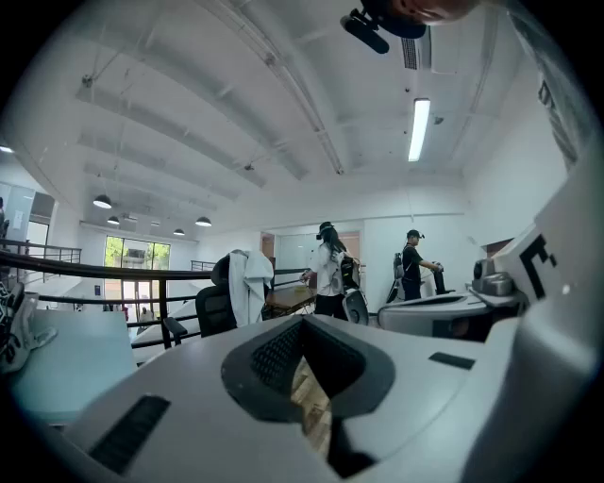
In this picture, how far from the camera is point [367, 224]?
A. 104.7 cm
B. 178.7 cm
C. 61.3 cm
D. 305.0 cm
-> D. 305.0 cm
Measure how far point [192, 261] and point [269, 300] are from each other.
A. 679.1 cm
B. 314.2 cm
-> A. 679.1 cm
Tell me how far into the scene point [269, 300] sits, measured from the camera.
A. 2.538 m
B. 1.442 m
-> B. 1.442 m
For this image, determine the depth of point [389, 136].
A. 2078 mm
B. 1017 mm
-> A. 2078 mm
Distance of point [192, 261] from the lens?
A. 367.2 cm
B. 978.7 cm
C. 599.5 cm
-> C. 599.5 cm
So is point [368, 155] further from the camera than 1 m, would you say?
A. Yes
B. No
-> A. Yes
